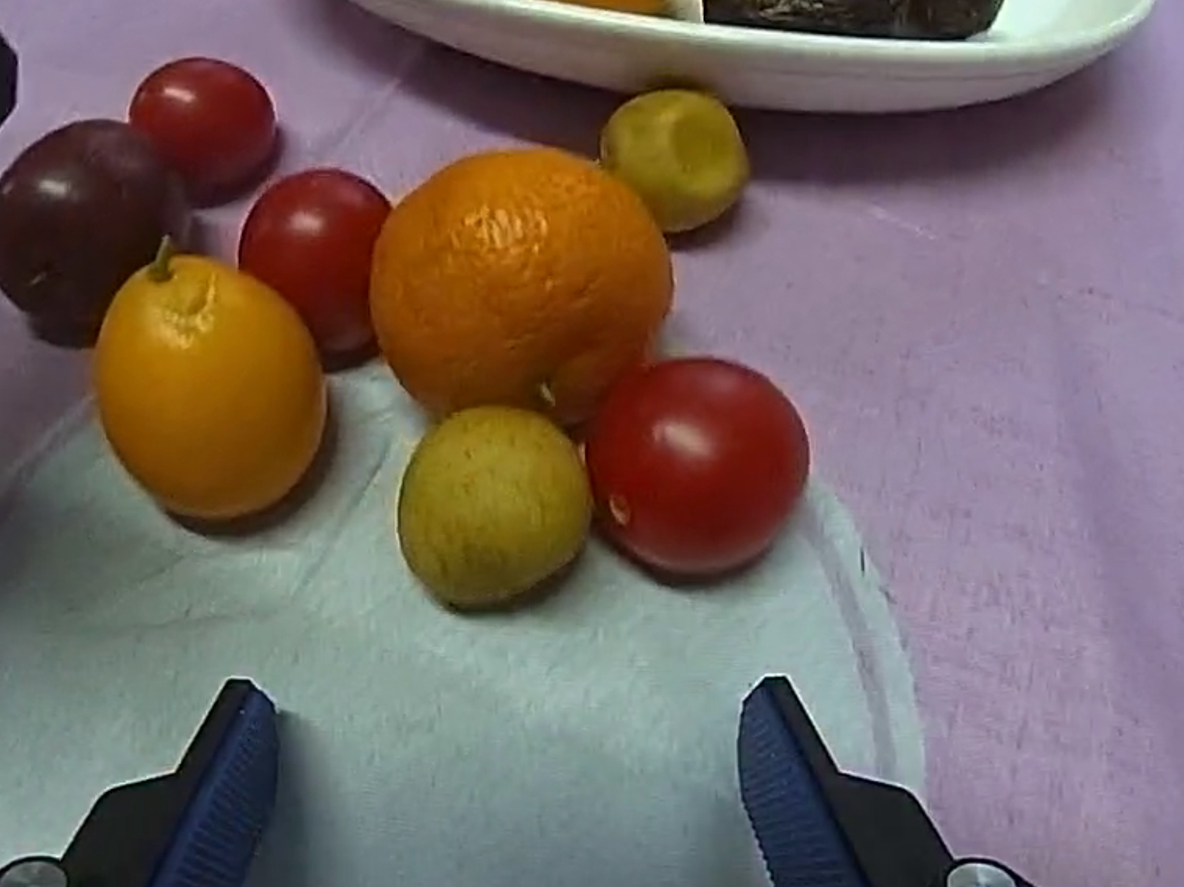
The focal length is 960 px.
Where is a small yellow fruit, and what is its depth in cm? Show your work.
Location: (492, 513)
Endpoints: (493, 407), (493, 605)
Size in the image = 605 - 407 = 198 px
Physical size ≈ 2.6 cm
Depth = focal length · physical size / size in the image = 960 · 2.6 / 198 = 12.6 cm
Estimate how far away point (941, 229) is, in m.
0.176
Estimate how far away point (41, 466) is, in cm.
15.3
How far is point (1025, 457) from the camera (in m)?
0.145
